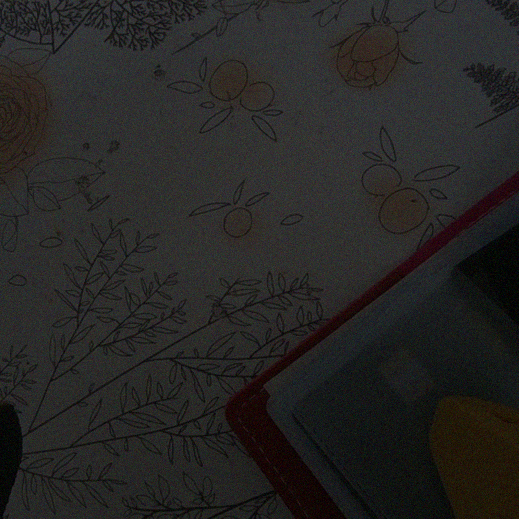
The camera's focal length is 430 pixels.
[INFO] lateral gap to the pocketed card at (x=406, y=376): right by 4 cm
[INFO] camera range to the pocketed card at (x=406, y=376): 10 cm
